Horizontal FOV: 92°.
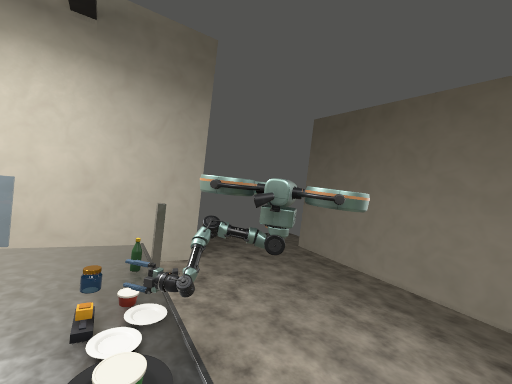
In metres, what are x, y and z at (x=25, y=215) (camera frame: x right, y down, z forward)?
(-3.059, 0.312, 3.259)

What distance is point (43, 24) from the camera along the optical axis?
125.38 inches

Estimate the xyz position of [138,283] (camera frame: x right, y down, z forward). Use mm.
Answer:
(-644, 501, 1346)

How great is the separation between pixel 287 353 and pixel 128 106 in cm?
389.3

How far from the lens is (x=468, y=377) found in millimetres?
2234

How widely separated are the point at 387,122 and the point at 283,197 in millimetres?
4733

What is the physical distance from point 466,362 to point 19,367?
3492mm

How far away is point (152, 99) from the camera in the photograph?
12.905 ft

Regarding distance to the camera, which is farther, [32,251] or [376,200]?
[376,200]

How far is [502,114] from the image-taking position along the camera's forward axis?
11.134 feet

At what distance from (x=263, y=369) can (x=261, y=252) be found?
351.5 cm

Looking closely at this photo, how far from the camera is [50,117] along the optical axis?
3303mm

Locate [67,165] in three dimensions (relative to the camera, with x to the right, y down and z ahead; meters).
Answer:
(-2.643, -0.372, 3.443)

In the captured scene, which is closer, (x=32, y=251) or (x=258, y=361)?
(x=32, y=251)

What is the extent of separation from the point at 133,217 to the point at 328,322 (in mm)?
3214

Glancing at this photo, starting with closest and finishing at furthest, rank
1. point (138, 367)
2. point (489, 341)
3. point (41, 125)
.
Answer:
point (138, 367)
point (489, 341)
point (41, 125)

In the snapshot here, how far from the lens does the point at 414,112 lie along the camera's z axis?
4.377 meters

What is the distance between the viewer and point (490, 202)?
11.227ft

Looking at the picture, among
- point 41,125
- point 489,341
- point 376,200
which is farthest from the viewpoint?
point 376,200

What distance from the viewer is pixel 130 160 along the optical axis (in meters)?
3.847

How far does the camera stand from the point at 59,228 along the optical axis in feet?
11.350

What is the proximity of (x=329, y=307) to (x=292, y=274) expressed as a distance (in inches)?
44.95

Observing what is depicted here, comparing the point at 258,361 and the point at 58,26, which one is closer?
the point at 258,361
